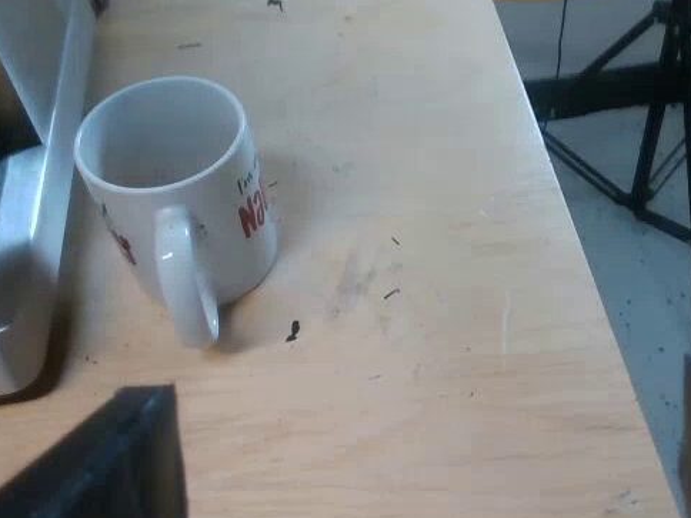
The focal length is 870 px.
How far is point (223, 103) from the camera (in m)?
0.445
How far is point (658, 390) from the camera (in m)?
1.276
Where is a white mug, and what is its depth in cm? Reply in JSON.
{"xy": [182, 196], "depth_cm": 40.3}
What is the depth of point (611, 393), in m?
0.427
